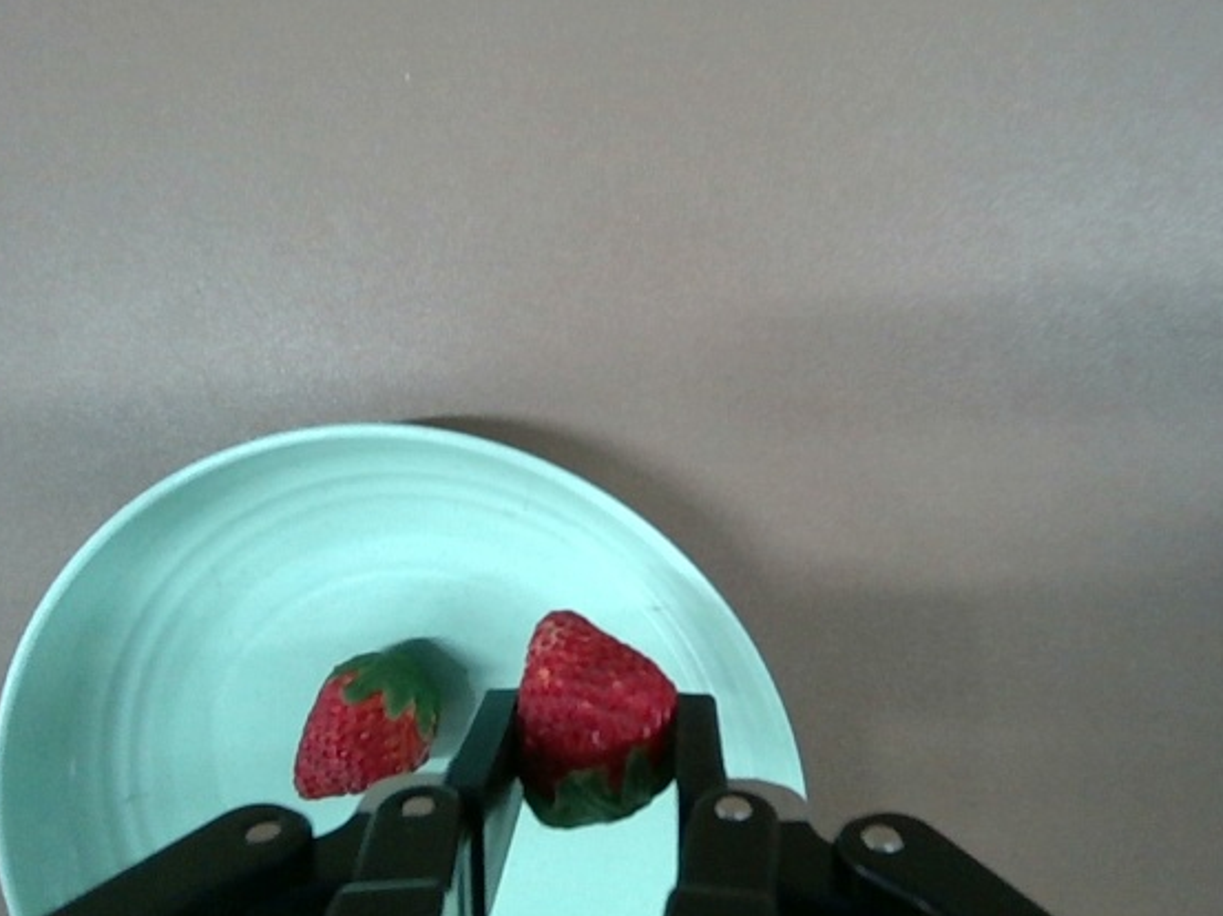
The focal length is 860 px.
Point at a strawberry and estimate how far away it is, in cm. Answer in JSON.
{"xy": [596, 706], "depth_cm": 14.1}
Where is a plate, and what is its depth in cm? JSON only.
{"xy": [180, 649], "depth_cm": 22.2}
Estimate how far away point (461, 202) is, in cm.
20.9
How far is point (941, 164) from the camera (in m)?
0.20
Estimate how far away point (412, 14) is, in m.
0.20
